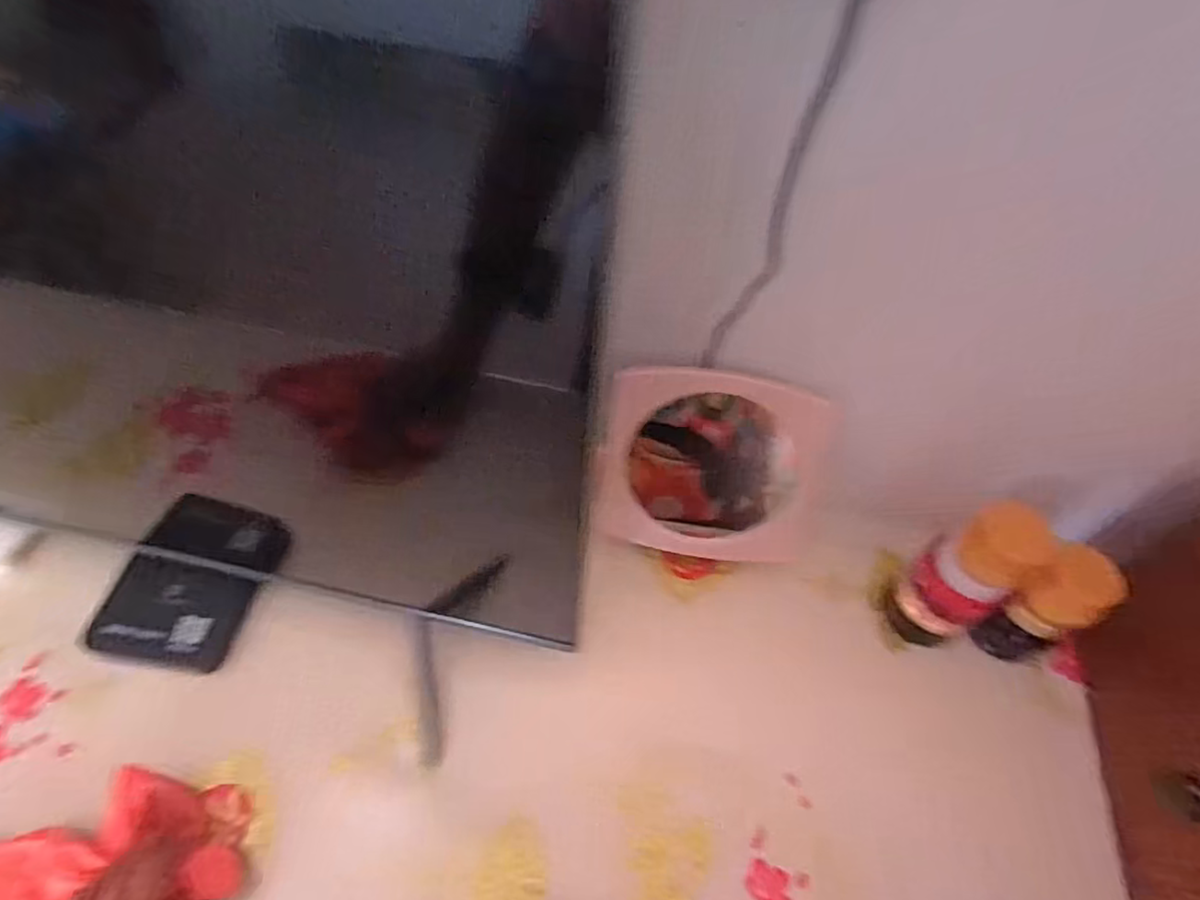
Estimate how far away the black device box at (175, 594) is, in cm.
55.7
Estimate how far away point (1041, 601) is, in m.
0.520
